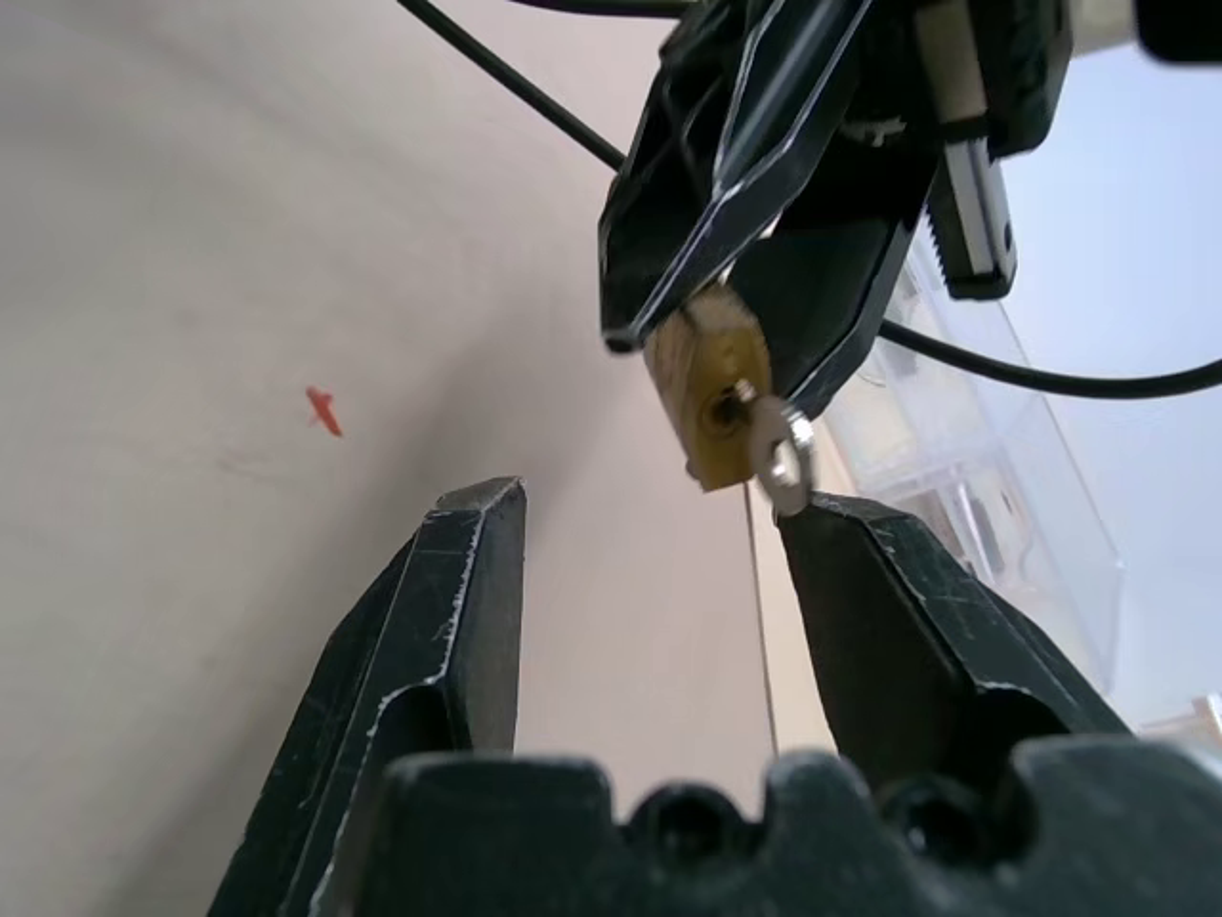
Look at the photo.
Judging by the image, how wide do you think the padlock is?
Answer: 14mm
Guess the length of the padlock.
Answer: 23mm
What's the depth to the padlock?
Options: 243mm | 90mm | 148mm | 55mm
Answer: 90mm
